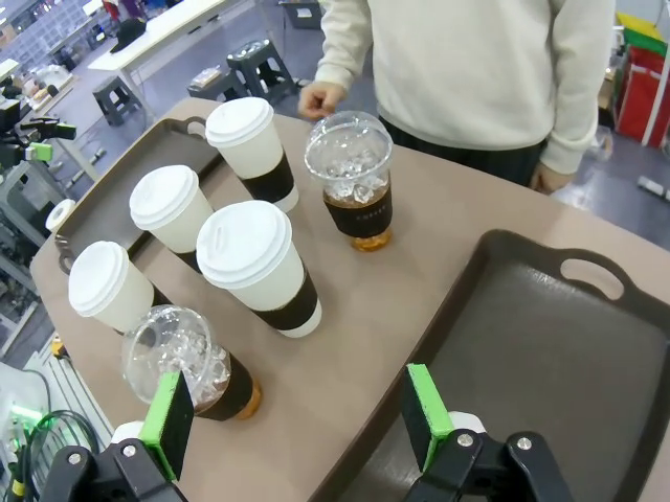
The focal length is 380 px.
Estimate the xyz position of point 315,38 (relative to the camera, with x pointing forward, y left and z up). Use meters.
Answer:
(2.827, 0.171, 1.872)

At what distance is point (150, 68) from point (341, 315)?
14.446 feet

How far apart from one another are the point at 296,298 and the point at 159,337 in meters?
0.137

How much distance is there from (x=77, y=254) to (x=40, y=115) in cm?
149.9

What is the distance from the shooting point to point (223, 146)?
0.428 m

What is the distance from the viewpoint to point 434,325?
375 mm

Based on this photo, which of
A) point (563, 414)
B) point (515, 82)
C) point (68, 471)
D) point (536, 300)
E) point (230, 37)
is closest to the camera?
point (68, 471)

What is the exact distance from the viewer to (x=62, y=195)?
6.967 feet

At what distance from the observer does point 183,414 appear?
11.1 centimetres

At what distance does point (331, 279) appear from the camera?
0.469 m

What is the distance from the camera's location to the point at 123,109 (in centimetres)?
304.3

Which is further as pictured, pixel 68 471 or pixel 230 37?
pixel 230 37

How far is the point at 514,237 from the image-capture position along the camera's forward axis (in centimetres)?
40.6

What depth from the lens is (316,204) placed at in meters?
0.545

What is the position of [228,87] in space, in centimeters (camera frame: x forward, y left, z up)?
(202.6, 63.4, 102.0)

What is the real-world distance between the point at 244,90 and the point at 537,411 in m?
2.282

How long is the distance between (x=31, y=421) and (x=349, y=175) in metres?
0.826

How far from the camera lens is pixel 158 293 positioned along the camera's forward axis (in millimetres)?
426

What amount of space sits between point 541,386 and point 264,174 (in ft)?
1.361

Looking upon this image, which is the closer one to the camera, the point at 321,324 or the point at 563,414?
the point at 563,414

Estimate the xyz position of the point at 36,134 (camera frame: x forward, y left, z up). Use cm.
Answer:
(42.2, 45.4, 19.0)

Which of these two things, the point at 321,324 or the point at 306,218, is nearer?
the point at 321,324

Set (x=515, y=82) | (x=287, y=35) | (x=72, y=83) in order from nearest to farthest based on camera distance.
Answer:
(x=515, y=82) → (x=72, y=83) → (x=287, y=35)
